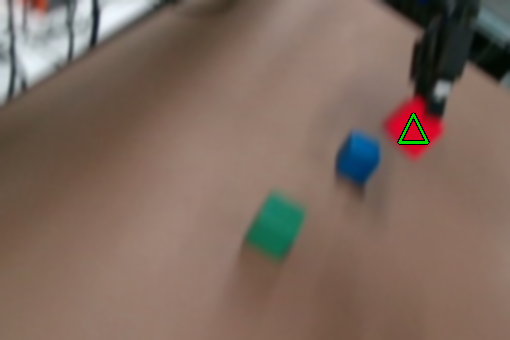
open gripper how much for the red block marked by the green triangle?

5.5 centimeters

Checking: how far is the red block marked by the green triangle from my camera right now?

62.5 centimeters

